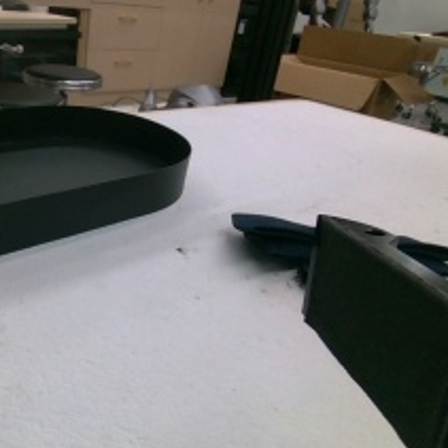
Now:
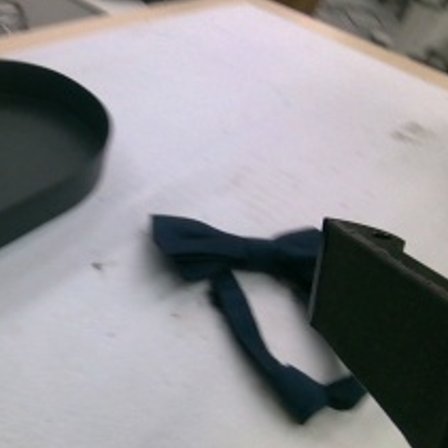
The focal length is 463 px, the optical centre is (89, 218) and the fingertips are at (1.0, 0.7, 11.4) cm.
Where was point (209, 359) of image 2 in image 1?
[299, 326]
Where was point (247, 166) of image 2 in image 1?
[326, 198]
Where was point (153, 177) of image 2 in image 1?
[232, 198]
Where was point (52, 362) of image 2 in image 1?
[137, 310]
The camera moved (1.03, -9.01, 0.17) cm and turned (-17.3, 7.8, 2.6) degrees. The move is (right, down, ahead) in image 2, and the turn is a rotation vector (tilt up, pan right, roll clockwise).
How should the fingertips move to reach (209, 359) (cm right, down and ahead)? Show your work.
In image 1: (299, 326)
Lens distortion: small
Corrected for the turn = (299, 326) rotated by (17.3, -7.8, -2.6) degrees = (225, 175)
Disparity in y = 175 - 359 = -184 px
Pixels from centre = 175 - 218 = -43 px
Depth = (focal length * move down - pixels from centre * move ahead) / disparity = (463 * (-9.01) - (-43) * 0.17) / (-184) = (-4171.63 - (-7.31)) / (-184) = -4164.32 / (-184) = 22.6 cm
Right of the camera = (x - centre x) * depth / focal length = (209 - 89) * 22.6 / 463 = 5.9 cm
Down from the camera = (y - centre y) * depth / focal length = (359 - 218) * 22.6 / 463 = 6.9 cm
Offset = (right, down, depth) - fingertips = (5.9, 6.9, 22.6) - (1.0, 0.7, 11.4) = (4.9, 6.2, 11.2) cm
If I closed now, would that point be between the fingertips? no
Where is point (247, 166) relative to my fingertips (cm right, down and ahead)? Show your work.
In image 1: (326, 198)
Lens distortion: small
Corrected for the turn = (326, 198) rotated by (17.3, -7.8, -2.6) degrees = (258, 47)
Disparity in y = 47 - 166 = -119 px
Pixels from centre = 47 - 218 = -171 px
Depth = (focal length * move down - pixels from centre * move ahead) / disparity = (463 * (-9.01) - (-171) * 0.17) / (-119) = (-4171.63 - (-29.07)) / (-119) = -4142.56 / (-119) = 34.8 cm
Right of the camera = (x - centre x) * depth / focal length = (247 - 89) * 34.8 / 463 = 11.9 cm
Down from the camera = (y - centre y) * depth / focal length = (166 - 218) * 34.8 / 463 = -3.9 cm
Offset = (right, down, depth) - fingertips = (11.9, -3.9, 34.8) - (1.0, 0.7, 11.4) = (10.9, -4.6, 23.4) cm
If I closed now, would that point be between the fingertips? no
